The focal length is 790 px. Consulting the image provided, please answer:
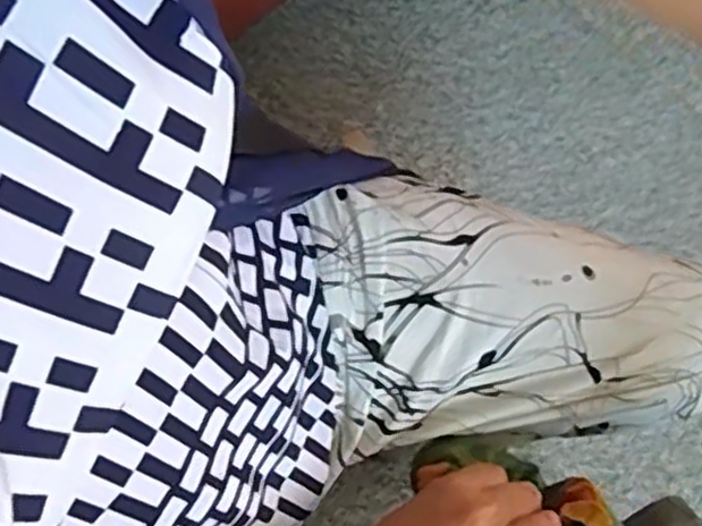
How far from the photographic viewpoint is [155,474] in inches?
12.78

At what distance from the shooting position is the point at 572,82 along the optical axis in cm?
96.0

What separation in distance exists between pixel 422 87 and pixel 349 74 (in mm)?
89

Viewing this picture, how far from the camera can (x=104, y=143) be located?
0.670 feet

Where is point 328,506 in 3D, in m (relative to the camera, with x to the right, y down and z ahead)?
(-0.023, 0.248, 0.795)

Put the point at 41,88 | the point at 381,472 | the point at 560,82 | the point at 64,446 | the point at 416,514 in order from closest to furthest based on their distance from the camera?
the point at 41,88
the point at 64,446
the point at 416,514
the point at 381,472
the point at 560,82

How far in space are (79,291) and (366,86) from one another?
0.79m

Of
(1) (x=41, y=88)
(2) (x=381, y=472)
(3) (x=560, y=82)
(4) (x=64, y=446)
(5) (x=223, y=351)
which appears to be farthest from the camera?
(3) (x=560, y=82)

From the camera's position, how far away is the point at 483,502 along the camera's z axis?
0.42 meters

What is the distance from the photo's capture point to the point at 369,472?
0.81 metres

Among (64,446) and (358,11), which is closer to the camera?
(64,446)

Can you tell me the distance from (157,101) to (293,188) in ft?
0.66

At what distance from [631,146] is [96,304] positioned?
2.705ft

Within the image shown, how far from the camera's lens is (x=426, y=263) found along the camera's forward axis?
1.460 feet

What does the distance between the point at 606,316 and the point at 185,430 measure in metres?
0.24

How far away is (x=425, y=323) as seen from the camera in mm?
445

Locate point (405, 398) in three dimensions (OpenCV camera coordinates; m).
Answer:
(0.032, 0.079, 0.457)

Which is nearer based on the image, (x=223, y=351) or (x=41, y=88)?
(x=41, y=88)

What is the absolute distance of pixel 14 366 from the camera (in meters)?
0.20

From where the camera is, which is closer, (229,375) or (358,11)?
(229,375)

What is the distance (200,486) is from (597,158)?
709 millimetres

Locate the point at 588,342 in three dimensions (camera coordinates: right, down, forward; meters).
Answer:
(0.137, 0.046, 0.446)

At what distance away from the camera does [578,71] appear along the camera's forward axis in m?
0.97
